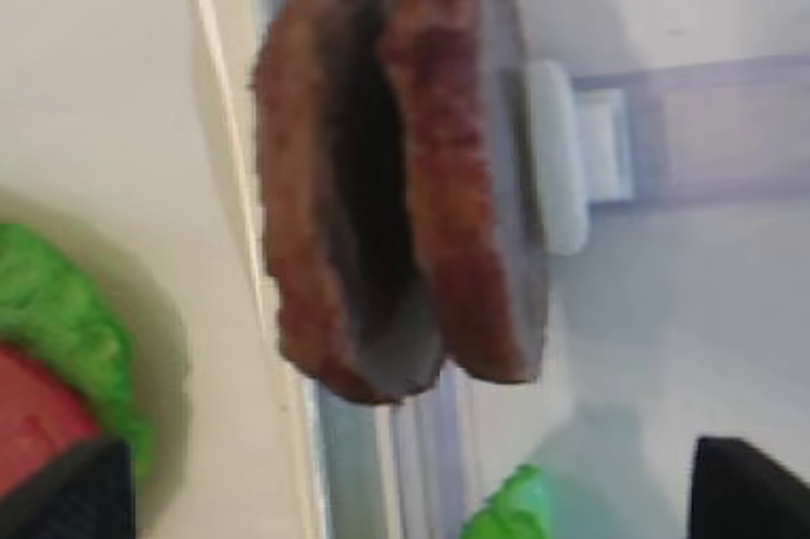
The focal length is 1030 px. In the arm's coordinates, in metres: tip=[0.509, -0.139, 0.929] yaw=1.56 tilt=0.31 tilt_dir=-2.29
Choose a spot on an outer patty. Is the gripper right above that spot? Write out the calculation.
Outer patty: pixel (356, 324)
Spot straight below the gripper: (490, 375)
Error right in the picture ≈ -0.023 m
Error up in the picture ≈ 0.009 m
Picture right, in the arm's axes = (cos(yaw), sin(yaw)) = (cos(1.56), sin(1.56)) = (0.011, 1.000)
Picture up, in the arm's axes = (-sin(yaw), cos(yaw)) = (-1.000, 0.011)
Move = error right · picture right + error up · picture up = -0.023 · (0.011, 1.000) + 0.009 · (-1.000, 0.011) = (-0.009, -0.023) m
Goal = tip + move = (0.509, -0.139) + (-0.009, -0.023) = (0.500, -0.162) m
Distance to move = √((-0.009)² + (-0.023)²) = 0.025 m
Lined up (within 0.02 m)? 0.025 ≥ 0.02, so no
